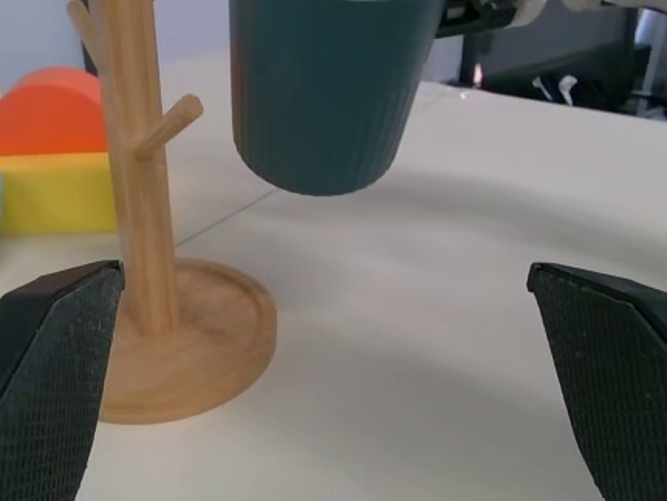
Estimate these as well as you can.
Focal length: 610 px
Operator: how far apart the spot at (395, 353) and the spot at (23, 401)
Use mm.
Robot: 267
Operator: Depth of the spot at (622, 402) from the viewer? Use mm.
Robot: 80
Operator: How do the spot at (23, 401) and the spot at (304, 163) compare, which is closer to the camera?
Robot: spot at (23, 401)
Operator: What's the distance from my viewpoint to the spot at (104, 348)? Use mm.
Robot: 89
Operator: Tell me: the spot at (79, 361) or the spot at (34, 237), which is nearer the camera?
Robot: spot at (79, 361)
Operator: Say how far the spot at (34, 237) is from the spot at (79, 361). Use mm.
Robot: 367
Operator: What is the distance between the camera and the spot at (395, 353)? Use mm.
Robot: 320
Operator: What's the length of the vector from the spot at (104, 348) to the spot at (622, 402)? Use mm.
Robot: 71
